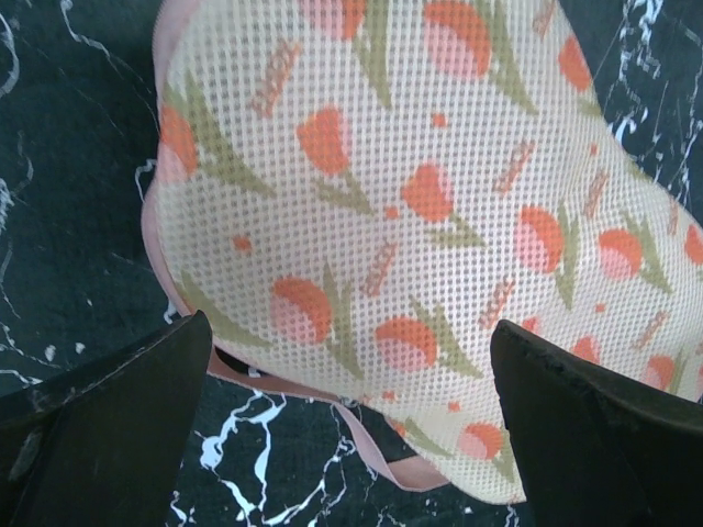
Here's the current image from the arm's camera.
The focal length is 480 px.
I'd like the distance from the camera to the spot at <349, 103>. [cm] Somewhere near 14.9 centimeters.
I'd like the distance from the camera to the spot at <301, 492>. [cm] Somewhere near 26.8 centimeters.
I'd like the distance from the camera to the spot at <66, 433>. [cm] Somewhere near 7.6 centimeters.
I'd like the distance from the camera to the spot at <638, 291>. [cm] Somewhere near 21.4 centimeters.
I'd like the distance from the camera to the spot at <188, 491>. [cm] Somewhere near 24.8 centimeters.
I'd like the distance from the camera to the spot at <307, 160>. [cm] Somewhere near 15.1 centimeters.
